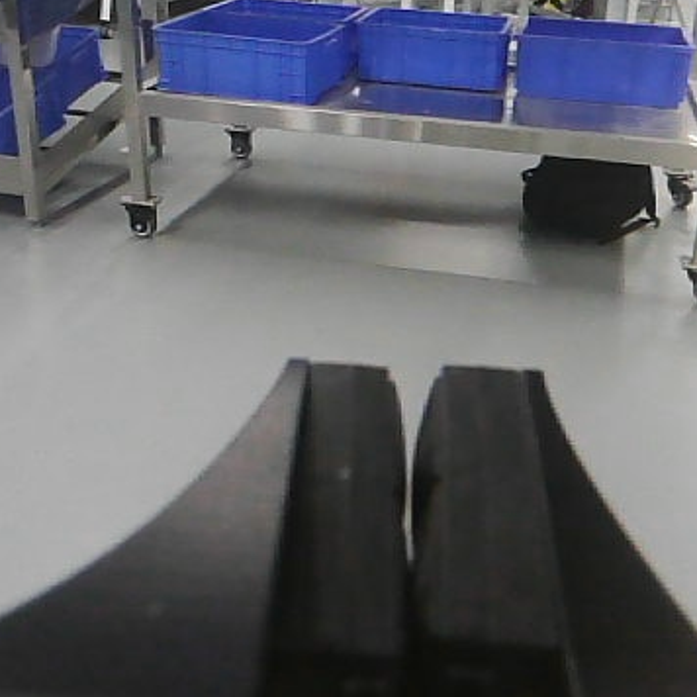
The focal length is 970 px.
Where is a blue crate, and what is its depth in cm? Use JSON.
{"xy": [418, 47], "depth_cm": 255.5}
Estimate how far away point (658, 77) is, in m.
2.458
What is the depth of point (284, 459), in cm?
9.2
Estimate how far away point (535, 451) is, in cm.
9.5
